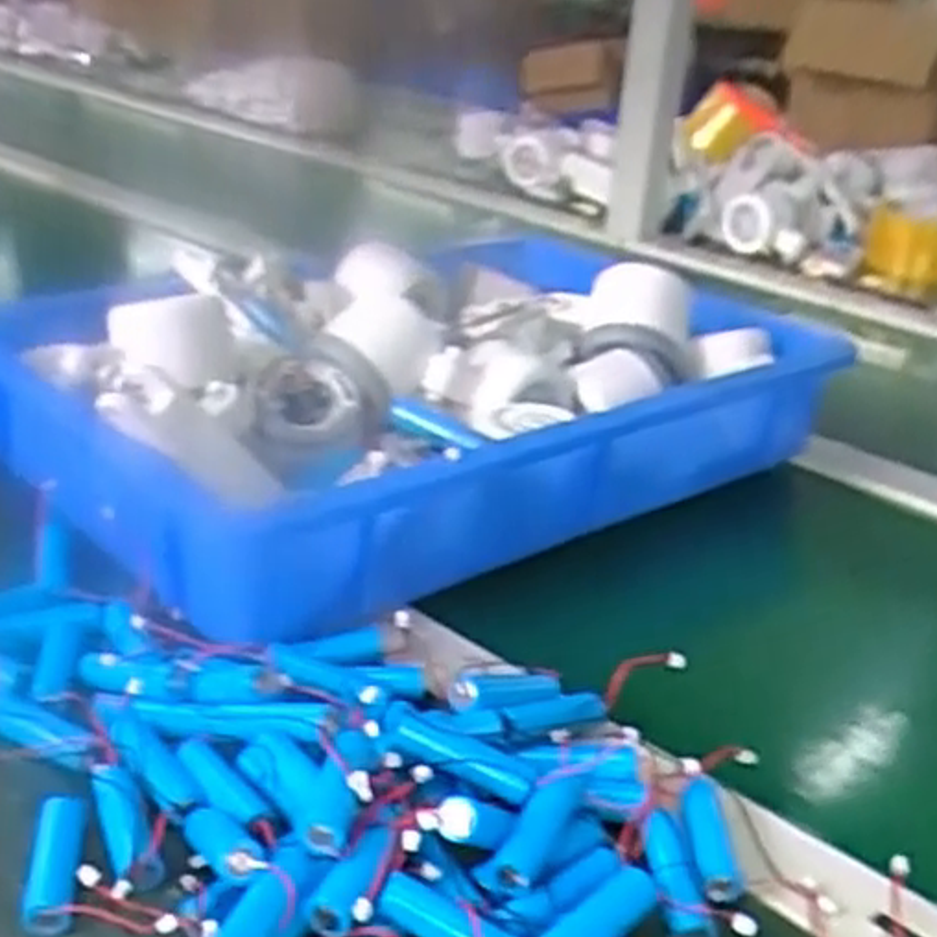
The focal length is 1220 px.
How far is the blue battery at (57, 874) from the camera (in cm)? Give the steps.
Edge pixels: (62, 796), (44, 936)
True span ~ 4.6 cm
Span in pixels = sqrt((62 - 44)**2 + (936 - 796)**2) = 141 px
Distance = focal length * true span / span in pixels = 1220 * 4.6 / 141 = 39.8 cm
